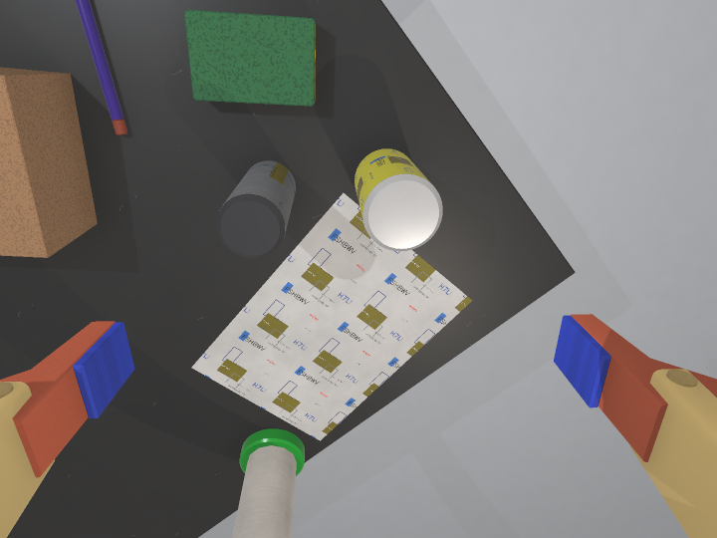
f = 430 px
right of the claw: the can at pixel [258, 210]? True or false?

false

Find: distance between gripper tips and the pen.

approximately 412 millimeters

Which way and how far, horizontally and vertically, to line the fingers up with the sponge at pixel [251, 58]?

80 millimeters to the left, 83 millimeters up

